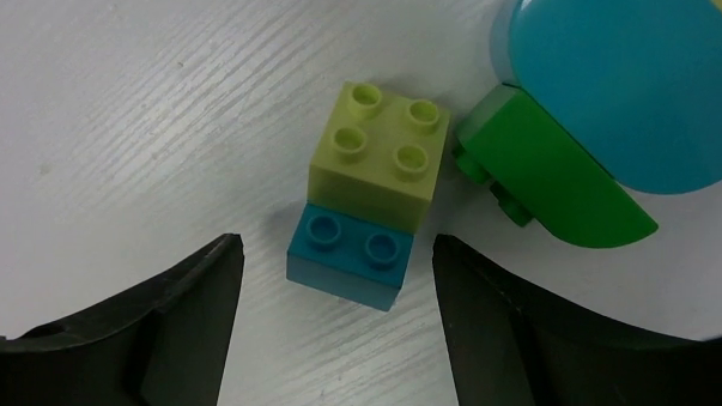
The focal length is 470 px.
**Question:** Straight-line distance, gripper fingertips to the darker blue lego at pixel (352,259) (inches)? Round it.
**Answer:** 1 in.

